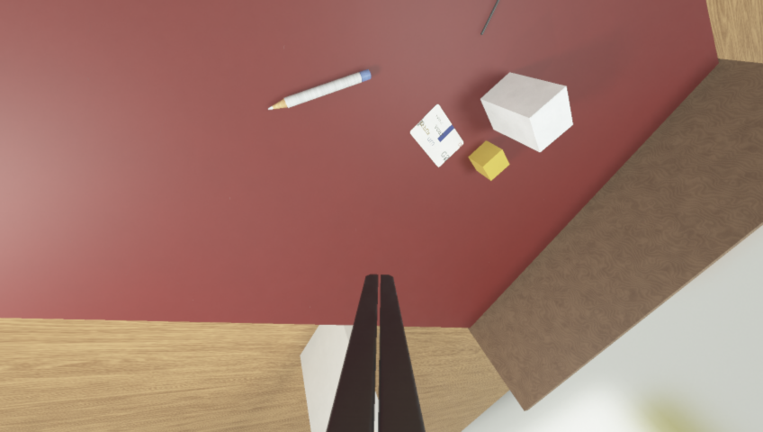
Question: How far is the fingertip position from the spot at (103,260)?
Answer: approx. 416 mm

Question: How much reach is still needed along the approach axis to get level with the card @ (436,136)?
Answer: approx. 339 mm

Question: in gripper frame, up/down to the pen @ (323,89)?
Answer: up: 53 mm

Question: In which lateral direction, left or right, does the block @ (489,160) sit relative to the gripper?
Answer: right

